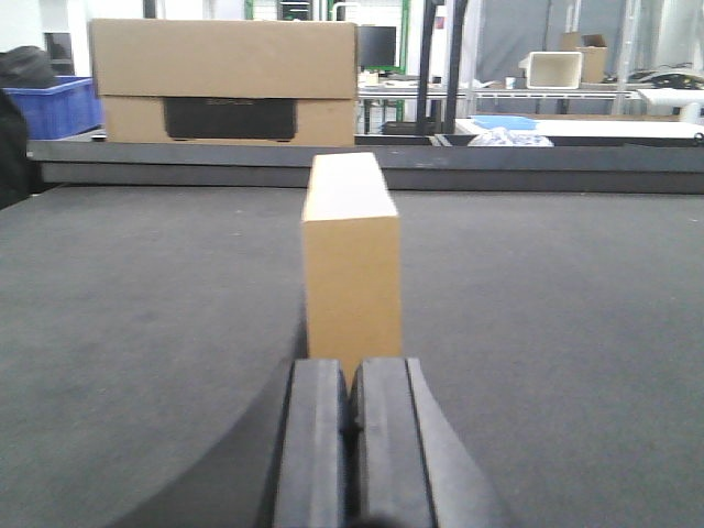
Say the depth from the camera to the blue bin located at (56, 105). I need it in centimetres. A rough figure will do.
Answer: Somewhere near 171 centimetres.
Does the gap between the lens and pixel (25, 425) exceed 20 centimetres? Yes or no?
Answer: Yes
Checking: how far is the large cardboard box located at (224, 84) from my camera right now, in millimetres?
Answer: Maybe 941 millimetres.
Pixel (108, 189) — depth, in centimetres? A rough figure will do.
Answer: Close to 102 centimetres.
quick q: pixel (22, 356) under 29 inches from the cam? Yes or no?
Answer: Yes
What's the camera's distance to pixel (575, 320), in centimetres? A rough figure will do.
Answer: Around 51 centimetres.
